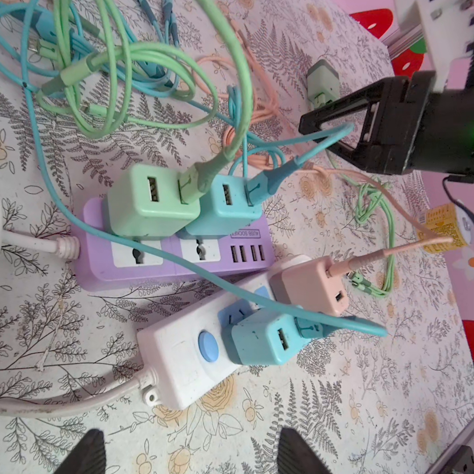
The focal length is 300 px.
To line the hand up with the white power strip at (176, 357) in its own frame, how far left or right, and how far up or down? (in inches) 0.4 inches left; 1.8 inches down
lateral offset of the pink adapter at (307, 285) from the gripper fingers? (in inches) 3.4 inches right
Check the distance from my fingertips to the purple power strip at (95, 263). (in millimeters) 113 millimeters
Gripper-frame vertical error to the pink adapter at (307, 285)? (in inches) 0.9 inches down
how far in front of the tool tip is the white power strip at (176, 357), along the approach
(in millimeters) 88 millimeters
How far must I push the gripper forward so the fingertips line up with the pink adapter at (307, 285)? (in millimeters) 134 millimeters
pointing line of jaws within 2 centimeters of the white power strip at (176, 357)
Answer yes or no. no
